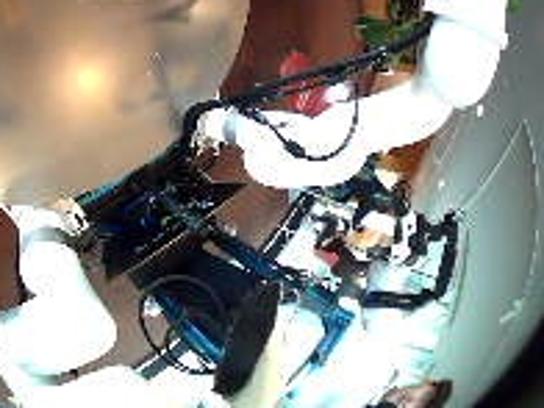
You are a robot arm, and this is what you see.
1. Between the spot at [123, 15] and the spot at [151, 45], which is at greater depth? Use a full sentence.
Comparing how far the spot at [123, 15] and the spot at [151, 45] are from the camera, the farther is the spot at [151, 45].
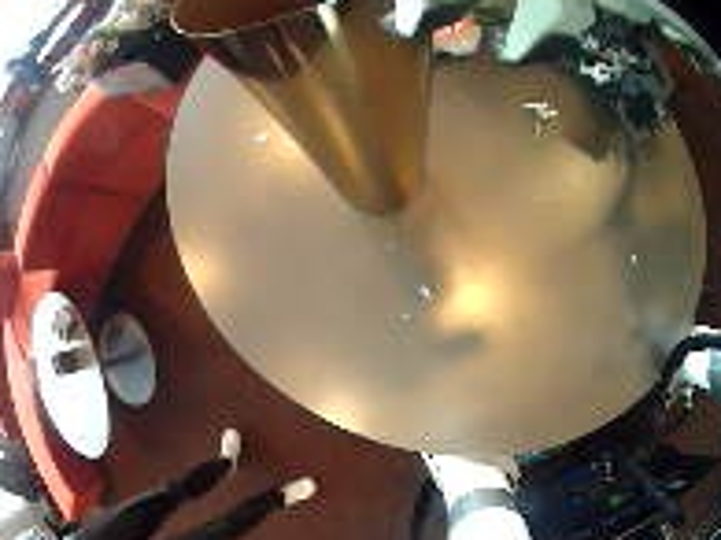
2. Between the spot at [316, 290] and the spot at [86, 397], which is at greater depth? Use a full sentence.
Comparing how far the spot at [316, 290] and the spot at [86, 397] are from the camera, the farther is the spot at [86, 397].
